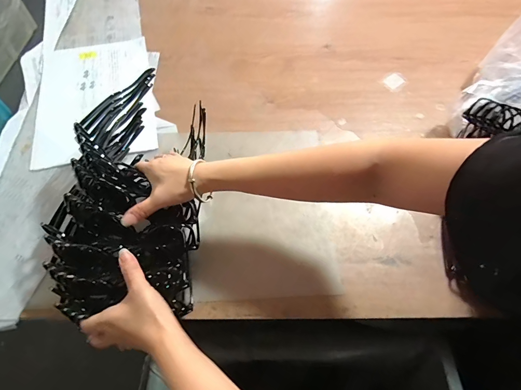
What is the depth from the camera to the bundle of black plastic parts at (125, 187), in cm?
40.9
